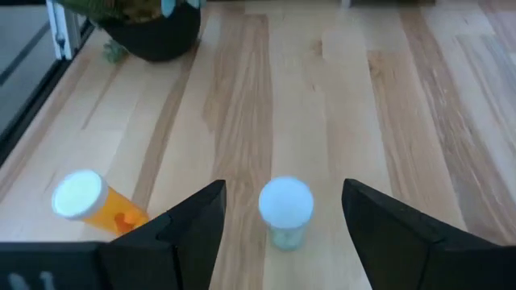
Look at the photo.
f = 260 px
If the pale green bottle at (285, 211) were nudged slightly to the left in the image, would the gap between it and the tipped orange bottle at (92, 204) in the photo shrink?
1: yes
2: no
1
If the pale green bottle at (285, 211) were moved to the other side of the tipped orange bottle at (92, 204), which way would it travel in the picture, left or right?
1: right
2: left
2
